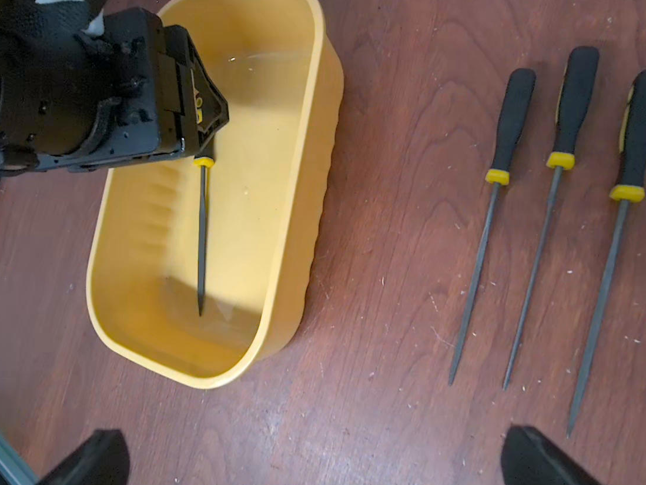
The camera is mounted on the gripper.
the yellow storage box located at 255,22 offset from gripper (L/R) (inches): 1.9 to the left
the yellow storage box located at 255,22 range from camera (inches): 11.5
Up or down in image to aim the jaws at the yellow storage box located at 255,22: up
